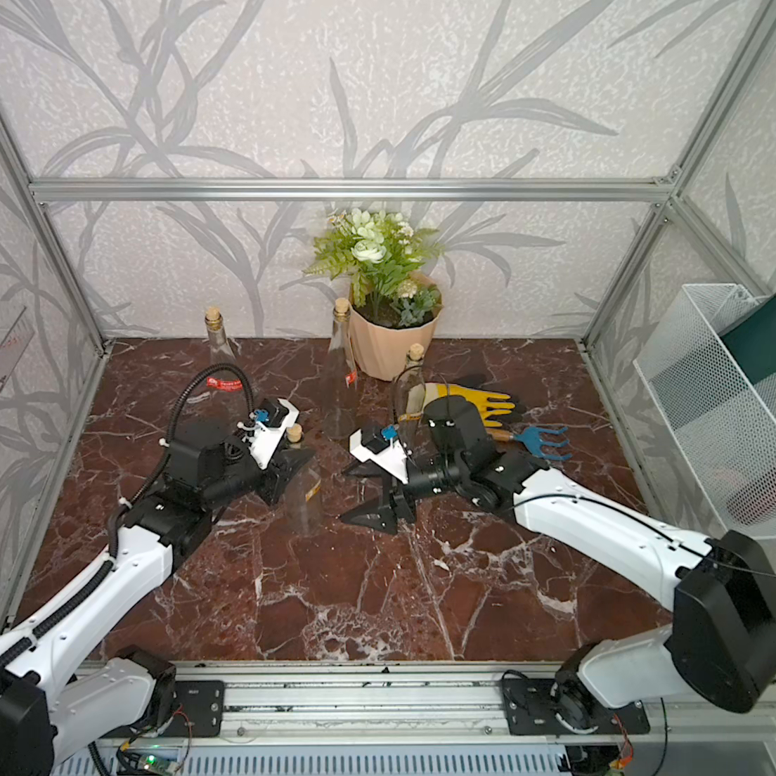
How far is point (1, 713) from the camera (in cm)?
39.0
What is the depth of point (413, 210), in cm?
102.7
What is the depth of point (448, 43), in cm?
80.1
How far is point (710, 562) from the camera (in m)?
0.462
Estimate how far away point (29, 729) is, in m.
0.397
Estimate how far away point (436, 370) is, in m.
1.177
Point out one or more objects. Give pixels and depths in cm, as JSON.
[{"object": "pink flower pot", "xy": [380, 351], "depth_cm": 105.7}, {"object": "green artificial plant", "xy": [384, 256], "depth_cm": 96.3}, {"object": "dark green card", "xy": [771, 336], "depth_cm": 74.5}, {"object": "tall slim glass bottle", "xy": [339, 381], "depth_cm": 95.0}]
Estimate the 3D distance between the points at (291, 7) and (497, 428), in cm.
81.9
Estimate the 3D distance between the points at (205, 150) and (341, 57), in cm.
28.0
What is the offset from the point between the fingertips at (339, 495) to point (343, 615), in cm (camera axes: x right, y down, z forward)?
0.9, 21.3, 8.7
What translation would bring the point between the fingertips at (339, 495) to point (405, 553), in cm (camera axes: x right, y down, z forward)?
12.0, 13.6, 15.6
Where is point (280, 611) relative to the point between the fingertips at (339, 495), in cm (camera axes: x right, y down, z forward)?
-9.3, 21.0, 9.5
